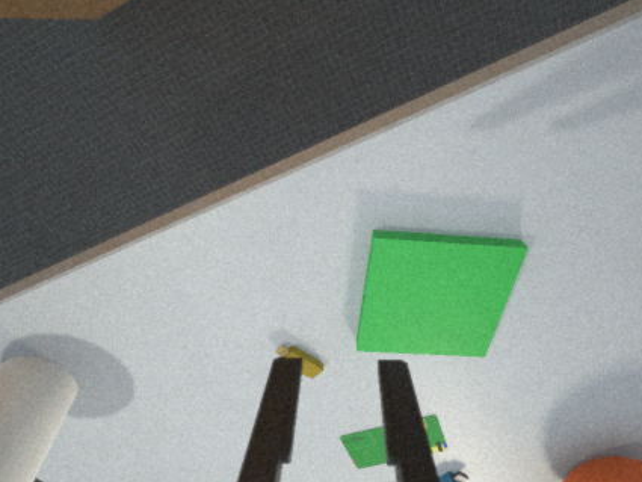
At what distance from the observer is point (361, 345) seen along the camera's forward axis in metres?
0.254

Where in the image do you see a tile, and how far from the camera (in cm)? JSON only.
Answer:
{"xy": [435, 292], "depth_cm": 23.0}

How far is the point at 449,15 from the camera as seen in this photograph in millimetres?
714

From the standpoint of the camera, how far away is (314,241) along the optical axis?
0.733 ft

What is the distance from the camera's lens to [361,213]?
0.213m

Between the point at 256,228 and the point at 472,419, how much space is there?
0.246 m

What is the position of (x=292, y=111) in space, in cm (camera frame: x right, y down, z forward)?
(-6.3, -29.1, 81.9)

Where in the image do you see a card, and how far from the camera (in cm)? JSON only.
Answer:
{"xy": [372, 444], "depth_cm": 33.0}

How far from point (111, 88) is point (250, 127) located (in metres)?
0.299

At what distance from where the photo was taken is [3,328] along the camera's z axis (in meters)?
0.265

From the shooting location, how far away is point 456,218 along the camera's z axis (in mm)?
213

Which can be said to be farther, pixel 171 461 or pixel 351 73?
pixel 351 73

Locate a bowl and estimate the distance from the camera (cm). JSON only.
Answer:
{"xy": [624, 479], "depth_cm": 29.6}

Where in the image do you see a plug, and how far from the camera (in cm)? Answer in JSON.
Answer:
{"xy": [308, 360], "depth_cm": 26.8}

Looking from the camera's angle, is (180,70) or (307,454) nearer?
(307,454)

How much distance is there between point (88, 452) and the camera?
0.341 m

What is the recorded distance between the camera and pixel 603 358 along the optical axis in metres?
0.272

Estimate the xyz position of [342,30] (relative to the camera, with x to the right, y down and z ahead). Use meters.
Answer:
(0.043, -0.426, 0.734)

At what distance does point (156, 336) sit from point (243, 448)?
0.143 meters

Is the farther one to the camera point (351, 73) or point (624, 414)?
point (351, 73)

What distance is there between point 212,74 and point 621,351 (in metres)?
0.814

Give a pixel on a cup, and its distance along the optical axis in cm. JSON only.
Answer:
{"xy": [5, 435], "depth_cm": 23.3}
